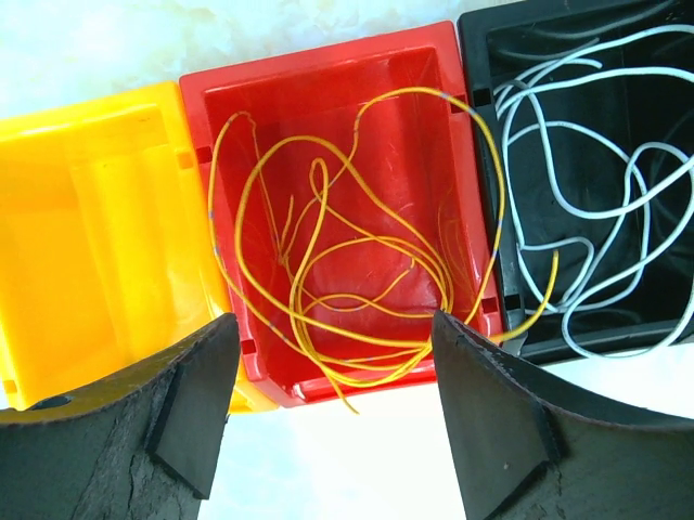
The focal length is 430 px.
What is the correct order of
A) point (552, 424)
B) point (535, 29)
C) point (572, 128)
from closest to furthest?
1. point (552, 424)
2. point (535, 29)
3. point (572, 128)

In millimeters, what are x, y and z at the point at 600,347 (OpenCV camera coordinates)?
(133, 44, 221)

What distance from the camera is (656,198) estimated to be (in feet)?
0.77

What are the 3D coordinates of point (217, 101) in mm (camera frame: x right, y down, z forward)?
(-56, -71, 184)

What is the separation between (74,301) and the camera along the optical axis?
0.24 meters

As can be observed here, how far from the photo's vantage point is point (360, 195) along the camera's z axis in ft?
0.85

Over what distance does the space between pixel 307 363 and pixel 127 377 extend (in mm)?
156

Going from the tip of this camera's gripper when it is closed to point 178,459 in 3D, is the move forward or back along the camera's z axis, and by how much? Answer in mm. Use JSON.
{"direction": "back", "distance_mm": 58}

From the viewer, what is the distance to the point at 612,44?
0.21 m

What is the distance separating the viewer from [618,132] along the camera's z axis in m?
0.25

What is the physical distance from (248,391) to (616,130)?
0.25 m

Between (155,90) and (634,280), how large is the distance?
0.883ft

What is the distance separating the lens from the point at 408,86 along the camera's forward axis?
7.98 inches

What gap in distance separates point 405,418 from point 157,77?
26.9cm

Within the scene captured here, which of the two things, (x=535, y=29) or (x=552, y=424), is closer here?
(x=552, y=424)

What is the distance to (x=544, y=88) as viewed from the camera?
0.20 metres

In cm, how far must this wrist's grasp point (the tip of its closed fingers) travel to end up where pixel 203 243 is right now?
8.0

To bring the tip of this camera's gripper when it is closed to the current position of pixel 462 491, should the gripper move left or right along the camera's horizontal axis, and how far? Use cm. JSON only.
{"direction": "right", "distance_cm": 3.5}

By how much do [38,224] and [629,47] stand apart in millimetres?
332

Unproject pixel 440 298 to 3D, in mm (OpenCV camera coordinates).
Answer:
(58, 22, 264)

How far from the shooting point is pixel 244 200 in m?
0.21

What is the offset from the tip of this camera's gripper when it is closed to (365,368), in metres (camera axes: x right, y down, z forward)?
(0.013, 0.033, 0.067)

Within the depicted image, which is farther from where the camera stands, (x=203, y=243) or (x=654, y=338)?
(x=654, y=338)

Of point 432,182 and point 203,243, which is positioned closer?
point 203,243

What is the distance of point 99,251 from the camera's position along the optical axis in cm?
26.6

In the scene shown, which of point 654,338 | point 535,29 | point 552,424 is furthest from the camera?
point 654,338

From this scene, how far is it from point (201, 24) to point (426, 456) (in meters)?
0.31
